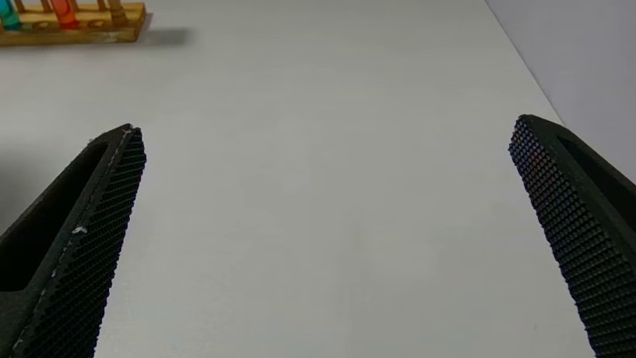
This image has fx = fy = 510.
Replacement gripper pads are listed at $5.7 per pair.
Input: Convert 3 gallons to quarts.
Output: 12 quarts
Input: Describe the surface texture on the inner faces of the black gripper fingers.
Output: Small raised bumps in a grid
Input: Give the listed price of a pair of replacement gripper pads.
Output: $5.7
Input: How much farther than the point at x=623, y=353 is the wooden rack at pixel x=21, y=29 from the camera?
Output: around 16.9 in
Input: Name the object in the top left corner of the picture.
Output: A wooden rack
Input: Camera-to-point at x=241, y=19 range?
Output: around 23.3 in
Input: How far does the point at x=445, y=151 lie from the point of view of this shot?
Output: around 16.9 in
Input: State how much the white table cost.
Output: Can't tell from the photo
